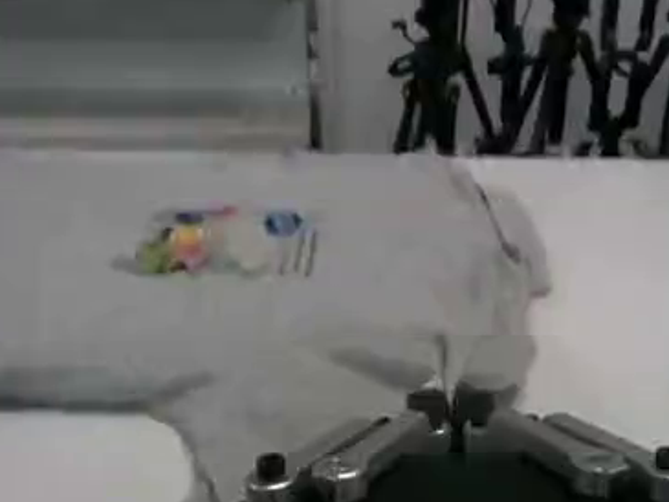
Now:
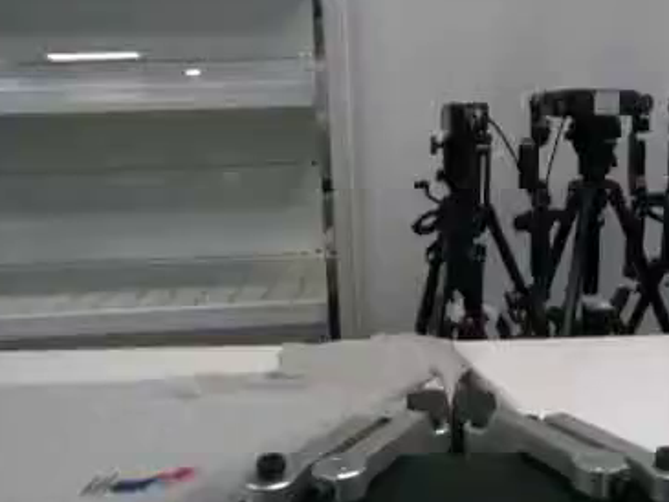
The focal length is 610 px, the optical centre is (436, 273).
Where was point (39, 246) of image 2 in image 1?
[7, 70]
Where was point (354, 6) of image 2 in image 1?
out of view
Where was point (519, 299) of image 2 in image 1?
[488, 145]
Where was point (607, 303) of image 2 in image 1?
[569, 152]
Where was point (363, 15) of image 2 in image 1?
out of view
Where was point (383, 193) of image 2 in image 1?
[358, 34]
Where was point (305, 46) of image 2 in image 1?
out of view
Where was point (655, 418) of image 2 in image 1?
[598, 223]
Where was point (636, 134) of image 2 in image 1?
out of view
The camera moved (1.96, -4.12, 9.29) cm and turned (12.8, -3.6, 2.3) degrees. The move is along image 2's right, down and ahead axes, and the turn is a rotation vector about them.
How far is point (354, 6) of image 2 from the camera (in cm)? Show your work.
Match in image 1: out of view, so can't triangulate
Estimated depth ~ 146.8 cm
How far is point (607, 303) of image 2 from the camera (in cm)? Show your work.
Match in image 1: (569, 152)
Lens distortion: small
Corrected for the turn = (569, 152) rotated by (-12.8, 3.6, -2.3) degrees = (605, 283)
Disparity in y = 283 - 303 = -20 px
Pixels from centre = 283 - 273 = 10 px
Depth = (focal length * move down - pixels from centre * move ahead) / disparity = (610 * (-4.12) - 10 * 9.29) / (-20) = (-2513.2 - 92.9) / (-20) = -2606.1 / (-20) = 130.3 cm
